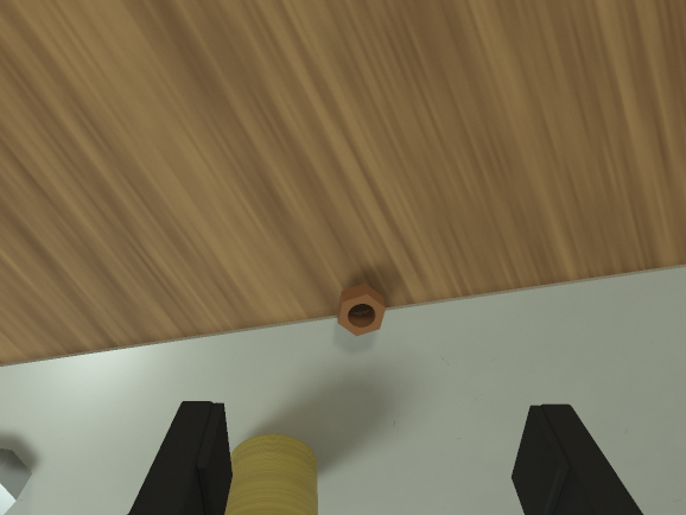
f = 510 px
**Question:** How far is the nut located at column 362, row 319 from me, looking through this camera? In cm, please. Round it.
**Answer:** approx. 23 centimetres

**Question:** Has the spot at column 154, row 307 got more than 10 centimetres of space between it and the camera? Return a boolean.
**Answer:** true

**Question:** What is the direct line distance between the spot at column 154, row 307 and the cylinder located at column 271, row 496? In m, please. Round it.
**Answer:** approx. 0.10 metres

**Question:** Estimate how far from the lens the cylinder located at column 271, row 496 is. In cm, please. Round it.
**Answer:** approx. 23 centimetres

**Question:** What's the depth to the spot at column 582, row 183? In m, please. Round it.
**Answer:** approx. 0.22 metres

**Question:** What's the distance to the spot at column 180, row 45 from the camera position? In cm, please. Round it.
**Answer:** approx. 18 centimetres

